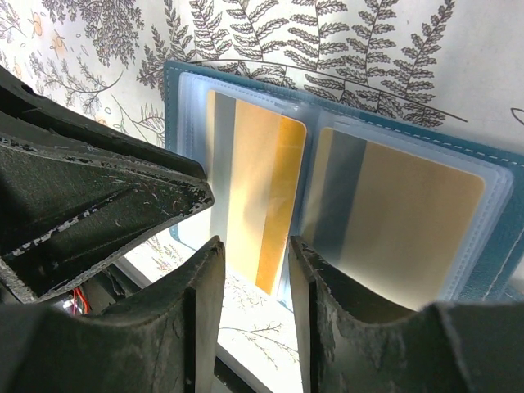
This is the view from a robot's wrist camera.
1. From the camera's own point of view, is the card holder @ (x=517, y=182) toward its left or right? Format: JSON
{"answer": "right"}
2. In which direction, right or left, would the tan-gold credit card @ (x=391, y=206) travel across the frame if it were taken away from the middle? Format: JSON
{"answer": "right"}
